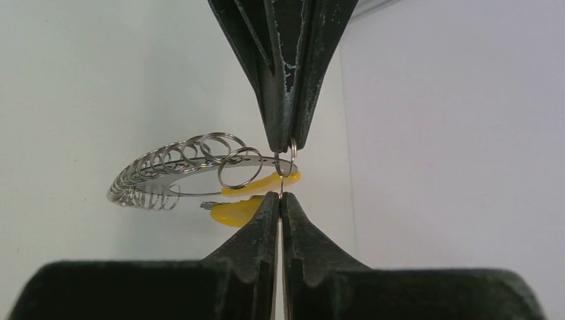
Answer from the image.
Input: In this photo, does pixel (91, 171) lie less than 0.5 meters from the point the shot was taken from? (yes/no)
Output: yes
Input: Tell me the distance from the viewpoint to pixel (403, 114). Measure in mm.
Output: 727
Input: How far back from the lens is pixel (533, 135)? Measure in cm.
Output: 57.4
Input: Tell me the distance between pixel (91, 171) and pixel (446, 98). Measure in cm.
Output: 64.0
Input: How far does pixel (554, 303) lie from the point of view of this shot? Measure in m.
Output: 0.512
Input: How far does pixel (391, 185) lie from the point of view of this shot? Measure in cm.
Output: 71.1
